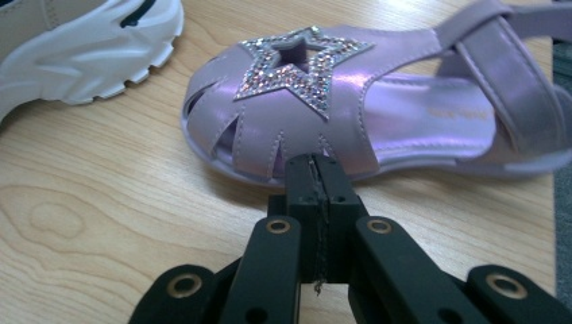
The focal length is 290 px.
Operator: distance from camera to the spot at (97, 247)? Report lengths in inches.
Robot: 4.7 in
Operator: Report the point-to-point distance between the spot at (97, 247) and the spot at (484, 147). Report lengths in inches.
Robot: 6.5 in
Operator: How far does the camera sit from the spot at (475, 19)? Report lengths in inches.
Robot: 4.0 in
